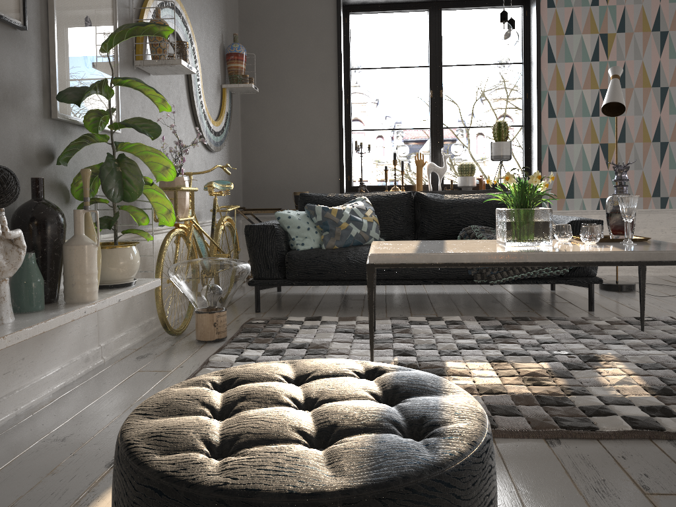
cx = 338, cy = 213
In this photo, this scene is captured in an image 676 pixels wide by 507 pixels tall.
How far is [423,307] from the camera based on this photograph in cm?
392

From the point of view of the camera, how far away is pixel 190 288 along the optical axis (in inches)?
117

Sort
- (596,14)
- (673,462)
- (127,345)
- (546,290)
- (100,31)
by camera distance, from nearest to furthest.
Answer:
(673,462) < (100,31) < (127,345) < (546,290) < (596,14)

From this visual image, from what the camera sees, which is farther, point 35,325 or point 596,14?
point 596,14

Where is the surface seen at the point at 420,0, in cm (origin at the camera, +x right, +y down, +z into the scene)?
(78, -200, 550)

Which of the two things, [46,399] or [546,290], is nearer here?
[46,399]

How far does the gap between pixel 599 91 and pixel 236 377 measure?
491 cm

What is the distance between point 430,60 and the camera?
5.54 metres

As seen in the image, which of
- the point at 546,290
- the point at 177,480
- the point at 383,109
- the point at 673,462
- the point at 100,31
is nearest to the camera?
the point at 177,480

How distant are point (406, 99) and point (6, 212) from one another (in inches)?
1378

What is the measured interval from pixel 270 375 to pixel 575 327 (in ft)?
7.77

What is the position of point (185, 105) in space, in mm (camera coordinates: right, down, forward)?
(-1044, -736, 3992)

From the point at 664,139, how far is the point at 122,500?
5.49 metres

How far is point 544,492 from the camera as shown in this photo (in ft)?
4.83

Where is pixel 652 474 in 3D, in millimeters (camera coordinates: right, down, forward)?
(836, 695, 1552)

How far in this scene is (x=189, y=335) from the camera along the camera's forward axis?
127 inches

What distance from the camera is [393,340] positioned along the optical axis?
9.77 ft

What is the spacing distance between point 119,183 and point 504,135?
150 inches

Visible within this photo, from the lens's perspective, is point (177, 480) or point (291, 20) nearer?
point (177, 480)

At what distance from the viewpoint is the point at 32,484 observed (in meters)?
1.57

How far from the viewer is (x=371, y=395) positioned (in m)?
1.23

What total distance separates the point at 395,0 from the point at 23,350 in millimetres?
4481

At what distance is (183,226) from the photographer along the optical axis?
10.8 feet
